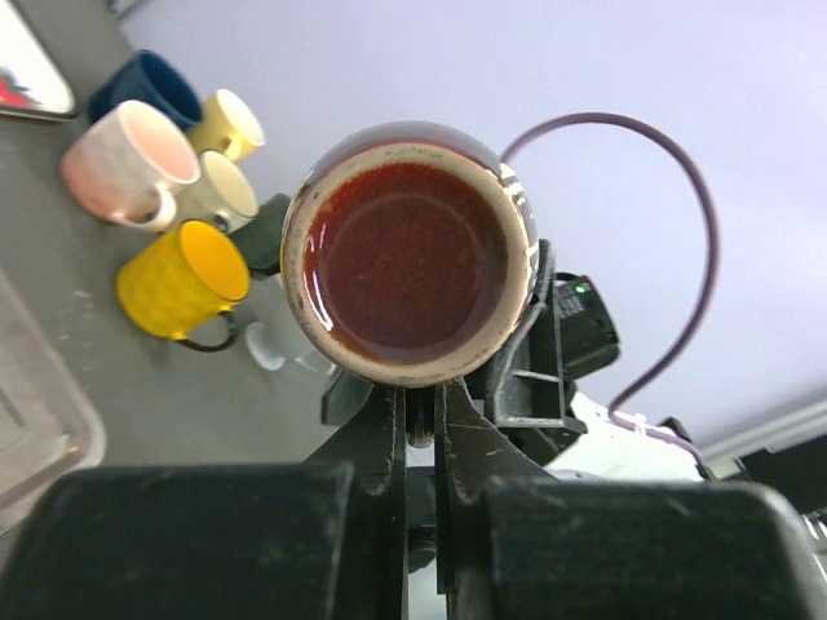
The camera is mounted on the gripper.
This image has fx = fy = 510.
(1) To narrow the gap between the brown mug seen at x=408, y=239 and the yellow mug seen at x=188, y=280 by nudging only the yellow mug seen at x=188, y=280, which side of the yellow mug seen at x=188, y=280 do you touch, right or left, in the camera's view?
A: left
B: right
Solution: A
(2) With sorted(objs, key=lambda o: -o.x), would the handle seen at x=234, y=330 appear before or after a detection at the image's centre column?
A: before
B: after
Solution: B
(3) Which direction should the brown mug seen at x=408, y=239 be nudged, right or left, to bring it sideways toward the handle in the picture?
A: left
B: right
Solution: A
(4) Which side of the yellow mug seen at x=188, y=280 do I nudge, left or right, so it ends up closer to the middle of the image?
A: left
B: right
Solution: A
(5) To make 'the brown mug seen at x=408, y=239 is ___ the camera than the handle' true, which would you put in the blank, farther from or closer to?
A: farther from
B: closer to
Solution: B
